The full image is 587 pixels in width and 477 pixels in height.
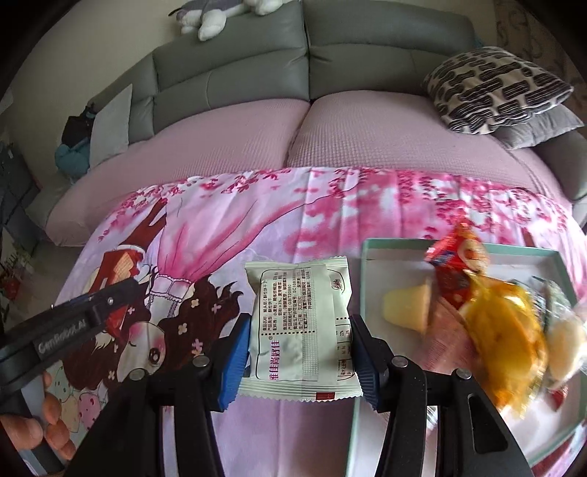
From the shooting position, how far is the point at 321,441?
5.08 inches

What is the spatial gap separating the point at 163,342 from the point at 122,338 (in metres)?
0.074

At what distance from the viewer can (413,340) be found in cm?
16.2

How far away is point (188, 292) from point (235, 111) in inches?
26.95

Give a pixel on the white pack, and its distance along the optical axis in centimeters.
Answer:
(300,328), 10.3 centimeters

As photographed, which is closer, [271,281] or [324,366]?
[324,366]

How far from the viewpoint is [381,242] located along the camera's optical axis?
19.7 centimetres

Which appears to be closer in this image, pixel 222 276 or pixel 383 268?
pixel 383 268

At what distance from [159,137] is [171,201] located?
0.604m

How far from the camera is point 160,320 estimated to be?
0.212m

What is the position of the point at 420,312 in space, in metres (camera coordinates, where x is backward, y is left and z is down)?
(-0.142, -0.088, 0.038)

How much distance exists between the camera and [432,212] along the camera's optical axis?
9.29 inches

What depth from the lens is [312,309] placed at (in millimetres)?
108

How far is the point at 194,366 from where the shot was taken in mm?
71

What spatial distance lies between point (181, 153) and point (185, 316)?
47.9 cm

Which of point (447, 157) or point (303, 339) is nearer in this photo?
point (303, 339)

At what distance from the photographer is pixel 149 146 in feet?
2.070

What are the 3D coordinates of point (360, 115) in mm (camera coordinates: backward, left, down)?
(-437, -148, -337)
